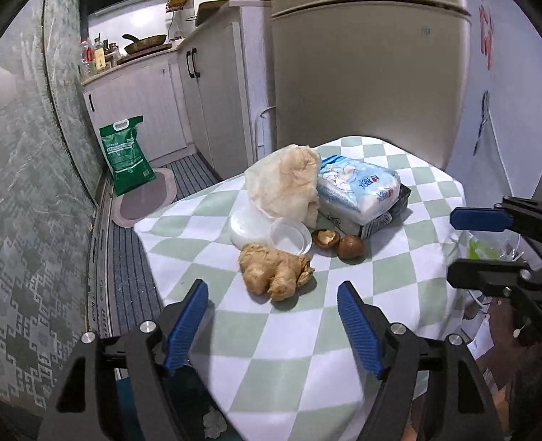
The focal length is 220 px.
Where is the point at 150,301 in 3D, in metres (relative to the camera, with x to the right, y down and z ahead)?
(-0.387, 0.255, 0.595)

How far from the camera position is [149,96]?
3.194 feet

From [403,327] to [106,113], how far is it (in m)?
1.432

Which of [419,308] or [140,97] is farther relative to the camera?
[140,97]

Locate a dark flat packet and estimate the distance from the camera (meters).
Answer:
[384,218], 0.152 meters

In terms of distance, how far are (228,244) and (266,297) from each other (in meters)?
0.054

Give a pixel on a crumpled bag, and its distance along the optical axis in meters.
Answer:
(283, 186), 0.162 meters

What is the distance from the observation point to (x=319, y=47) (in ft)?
0.928

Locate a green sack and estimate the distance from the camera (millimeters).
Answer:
(126,154), 1002 millimeters

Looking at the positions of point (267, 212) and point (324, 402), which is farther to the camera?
point (267, 212)

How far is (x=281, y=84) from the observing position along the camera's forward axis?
430 millimetres

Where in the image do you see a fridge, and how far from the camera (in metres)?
(366, 71), 0.239 metres

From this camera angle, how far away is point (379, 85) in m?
0.234

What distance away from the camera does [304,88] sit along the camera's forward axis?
1.230 feet

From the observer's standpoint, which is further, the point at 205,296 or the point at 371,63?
the point at 371,63

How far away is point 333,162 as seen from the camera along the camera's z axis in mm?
184

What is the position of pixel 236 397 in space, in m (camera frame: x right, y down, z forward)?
(-0.016, 0.081, 0.076)

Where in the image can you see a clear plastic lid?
(291, 235)

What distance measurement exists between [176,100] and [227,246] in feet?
4.243

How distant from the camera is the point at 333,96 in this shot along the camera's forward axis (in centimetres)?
32.2

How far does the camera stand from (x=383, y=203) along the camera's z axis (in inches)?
5.47

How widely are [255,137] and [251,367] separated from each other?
1.810ft
